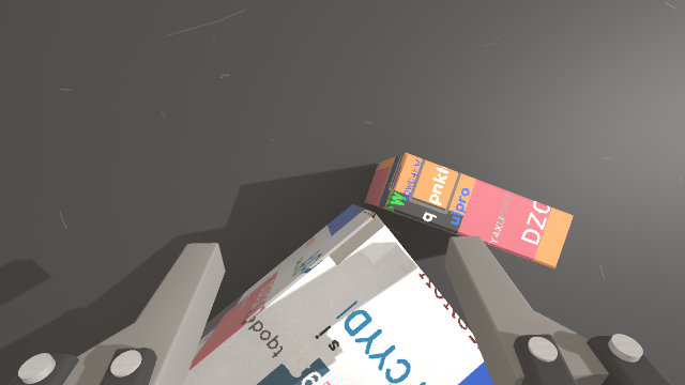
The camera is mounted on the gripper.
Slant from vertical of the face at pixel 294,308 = 90 degrees
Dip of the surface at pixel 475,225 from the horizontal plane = 0 degrees
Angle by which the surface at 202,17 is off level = 0 degrees
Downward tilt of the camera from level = 85 degrees
